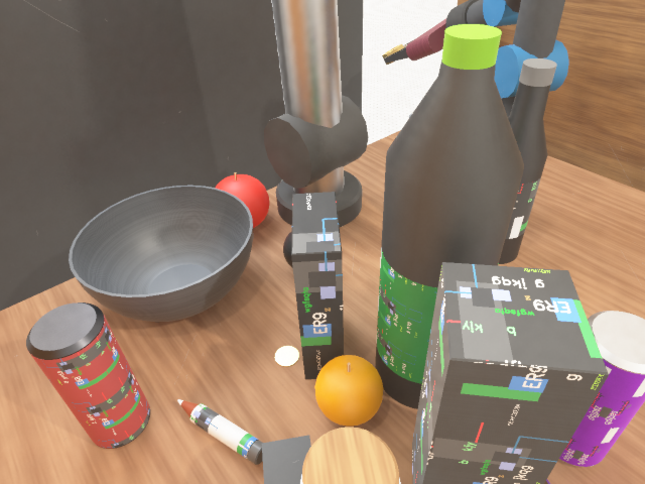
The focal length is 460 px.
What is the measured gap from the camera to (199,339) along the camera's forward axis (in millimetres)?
490

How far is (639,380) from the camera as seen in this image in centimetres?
29.3

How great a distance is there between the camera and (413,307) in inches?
13.38

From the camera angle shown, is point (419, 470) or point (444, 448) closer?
point (444, 448)

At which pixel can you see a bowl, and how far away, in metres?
(164, 252), 0.583 metres

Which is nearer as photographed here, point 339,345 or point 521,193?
point 339,345

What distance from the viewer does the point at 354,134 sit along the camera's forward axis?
58.4 cm

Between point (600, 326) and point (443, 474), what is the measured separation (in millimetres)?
147

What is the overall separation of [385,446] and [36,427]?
335 mm

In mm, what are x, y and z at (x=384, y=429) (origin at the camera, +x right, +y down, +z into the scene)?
(54, 164, 404)

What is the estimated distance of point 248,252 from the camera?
1.607ft

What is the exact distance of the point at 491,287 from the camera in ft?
0.802

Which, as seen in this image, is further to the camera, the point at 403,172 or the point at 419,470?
the point at 419,470

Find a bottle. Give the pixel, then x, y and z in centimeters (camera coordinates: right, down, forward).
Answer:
[442,200], at (7.2, -2.5, 27.5)

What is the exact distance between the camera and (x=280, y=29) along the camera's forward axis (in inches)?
19.75

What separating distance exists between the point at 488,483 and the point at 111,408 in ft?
0.931

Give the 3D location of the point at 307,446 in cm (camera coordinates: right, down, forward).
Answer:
(-1.1, 15.8, 35.6)

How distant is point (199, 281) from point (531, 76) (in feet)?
1.216

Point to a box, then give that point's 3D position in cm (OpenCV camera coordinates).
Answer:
(503,376), at (8.4, 6.2, 21.3)

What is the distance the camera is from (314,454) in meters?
0.273
